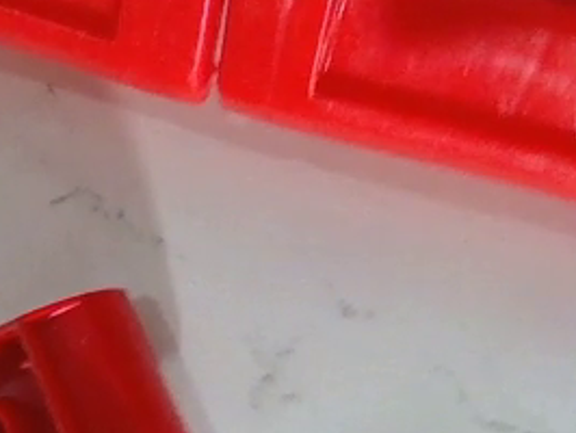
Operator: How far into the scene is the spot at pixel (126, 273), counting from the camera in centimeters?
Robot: 16.2 centimetres
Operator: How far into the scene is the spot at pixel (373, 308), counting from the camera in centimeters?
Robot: 16.1 centimetres
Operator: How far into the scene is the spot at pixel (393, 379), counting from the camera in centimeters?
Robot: 15.9 centimetres
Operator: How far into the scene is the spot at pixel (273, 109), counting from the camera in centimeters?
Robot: 13.7 centimetres
